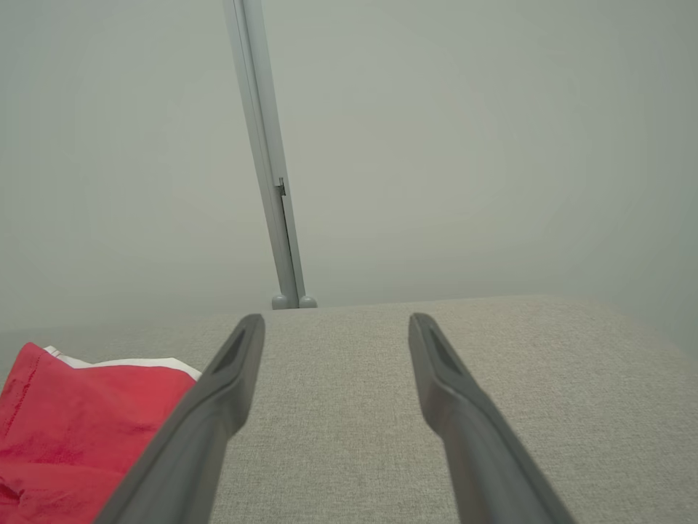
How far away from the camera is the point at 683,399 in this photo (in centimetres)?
29.7

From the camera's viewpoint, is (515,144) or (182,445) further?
(515,144)

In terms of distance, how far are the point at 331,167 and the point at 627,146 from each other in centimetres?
52.3

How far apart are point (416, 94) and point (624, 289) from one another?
0.578 m

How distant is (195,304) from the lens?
0.847m

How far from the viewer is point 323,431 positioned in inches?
11.09

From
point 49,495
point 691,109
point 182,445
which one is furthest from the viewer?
point 691,109

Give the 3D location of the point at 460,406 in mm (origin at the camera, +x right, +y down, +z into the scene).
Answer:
(24, 32, 77)

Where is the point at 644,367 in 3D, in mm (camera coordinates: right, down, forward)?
(279, 100, 340)

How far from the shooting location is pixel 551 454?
0.255 meters

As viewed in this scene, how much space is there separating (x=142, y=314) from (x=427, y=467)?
33.04 inches

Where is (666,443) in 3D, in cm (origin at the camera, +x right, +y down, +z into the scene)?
(23.4, 13.3, 25.7)

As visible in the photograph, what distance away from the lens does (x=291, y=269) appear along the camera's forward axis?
0.809m

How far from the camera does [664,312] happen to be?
76.9 cm

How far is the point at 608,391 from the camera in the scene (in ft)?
1.020

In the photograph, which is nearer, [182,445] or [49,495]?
[182,445]

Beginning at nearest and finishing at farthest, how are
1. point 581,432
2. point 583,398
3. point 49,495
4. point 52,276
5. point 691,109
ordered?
point 49,495
point 581,432
point 583,398
point 691,109
point 52,276

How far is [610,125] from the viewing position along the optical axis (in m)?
0.644

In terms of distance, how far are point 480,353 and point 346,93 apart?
0.501 m

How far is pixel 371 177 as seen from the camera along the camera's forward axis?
2.308ft

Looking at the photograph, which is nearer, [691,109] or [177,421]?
[177,421]

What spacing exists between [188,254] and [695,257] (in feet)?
3.440

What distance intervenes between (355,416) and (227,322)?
26.1cm
